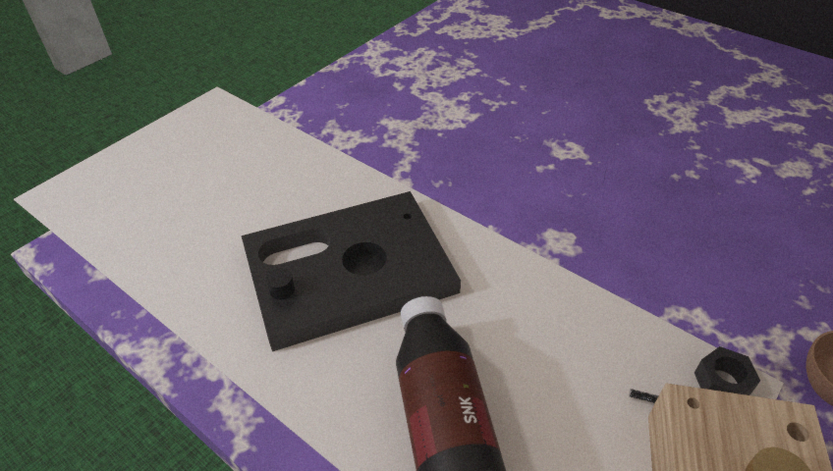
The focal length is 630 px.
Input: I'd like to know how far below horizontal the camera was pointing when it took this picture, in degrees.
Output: 46
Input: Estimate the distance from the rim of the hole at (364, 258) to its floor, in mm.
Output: 15
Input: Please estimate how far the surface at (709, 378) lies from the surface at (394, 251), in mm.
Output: 239
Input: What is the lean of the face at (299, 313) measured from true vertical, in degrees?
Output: 90
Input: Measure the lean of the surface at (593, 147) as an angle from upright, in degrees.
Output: 90
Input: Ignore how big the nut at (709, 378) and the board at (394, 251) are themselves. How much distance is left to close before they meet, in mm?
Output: 173
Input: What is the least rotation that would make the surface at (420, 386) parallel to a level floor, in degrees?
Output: 35
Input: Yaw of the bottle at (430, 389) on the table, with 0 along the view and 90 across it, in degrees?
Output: 10
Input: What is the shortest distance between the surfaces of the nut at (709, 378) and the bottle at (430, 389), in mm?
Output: 150
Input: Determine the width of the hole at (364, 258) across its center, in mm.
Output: 35
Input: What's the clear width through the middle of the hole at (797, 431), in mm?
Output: 12
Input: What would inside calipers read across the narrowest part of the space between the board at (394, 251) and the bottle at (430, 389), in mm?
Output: 20
